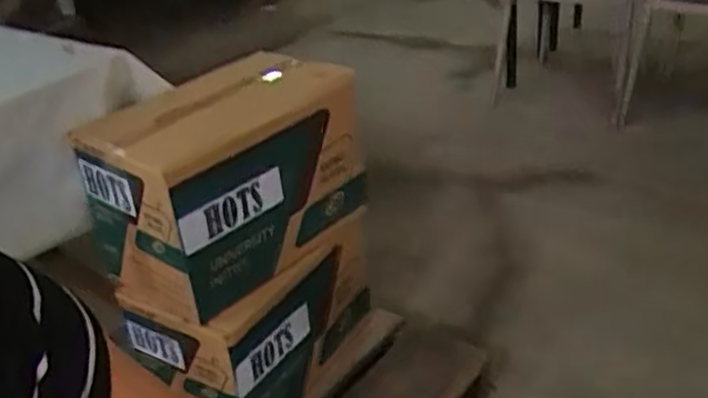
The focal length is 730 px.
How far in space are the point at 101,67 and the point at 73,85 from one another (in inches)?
2.53

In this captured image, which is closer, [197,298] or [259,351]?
[197,298]

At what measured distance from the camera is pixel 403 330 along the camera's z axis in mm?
1668

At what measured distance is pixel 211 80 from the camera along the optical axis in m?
1.396

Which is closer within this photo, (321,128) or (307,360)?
(321,128)

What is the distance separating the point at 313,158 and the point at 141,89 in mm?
340

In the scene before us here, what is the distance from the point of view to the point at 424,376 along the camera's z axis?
153.7cm

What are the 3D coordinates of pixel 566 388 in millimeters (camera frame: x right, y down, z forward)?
(467, 417, 1614)

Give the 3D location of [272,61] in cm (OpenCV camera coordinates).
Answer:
(-16.4, -27.5, 147.4)

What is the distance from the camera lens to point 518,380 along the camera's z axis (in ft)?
5.409

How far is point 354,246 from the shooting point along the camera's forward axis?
153.6cm

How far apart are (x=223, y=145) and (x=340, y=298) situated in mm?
414

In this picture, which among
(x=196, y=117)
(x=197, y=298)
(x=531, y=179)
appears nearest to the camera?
(x=197, y=298)

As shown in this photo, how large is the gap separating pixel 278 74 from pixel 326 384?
652 mm

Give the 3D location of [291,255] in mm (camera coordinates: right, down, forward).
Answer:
(-125, 112, 1461)

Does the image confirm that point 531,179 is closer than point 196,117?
No

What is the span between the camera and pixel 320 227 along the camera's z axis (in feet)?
4.853

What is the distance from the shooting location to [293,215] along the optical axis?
1430 mm

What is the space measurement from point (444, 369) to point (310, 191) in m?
0.485

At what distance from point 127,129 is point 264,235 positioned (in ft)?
1.033

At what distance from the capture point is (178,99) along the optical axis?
1.356m

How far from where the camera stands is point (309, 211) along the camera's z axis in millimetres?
1472

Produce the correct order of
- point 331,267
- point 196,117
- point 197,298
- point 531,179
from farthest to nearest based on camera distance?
point 531,179 > point 331,267 > point 196,117 > point 197,298
